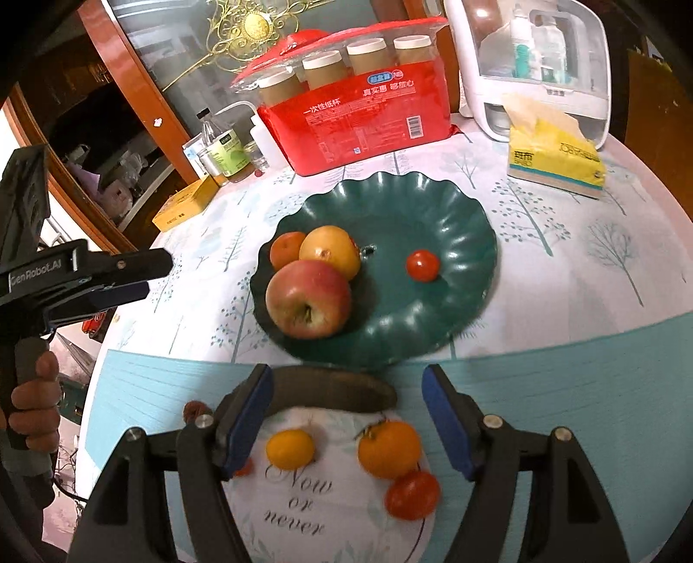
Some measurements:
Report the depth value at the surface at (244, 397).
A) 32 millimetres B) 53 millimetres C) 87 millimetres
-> C
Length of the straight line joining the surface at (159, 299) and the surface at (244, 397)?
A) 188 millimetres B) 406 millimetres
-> B
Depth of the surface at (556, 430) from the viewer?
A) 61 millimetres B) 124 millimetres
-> A
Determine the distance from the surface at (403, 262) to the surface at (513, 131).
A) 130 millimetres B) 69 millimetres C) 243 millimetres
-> C
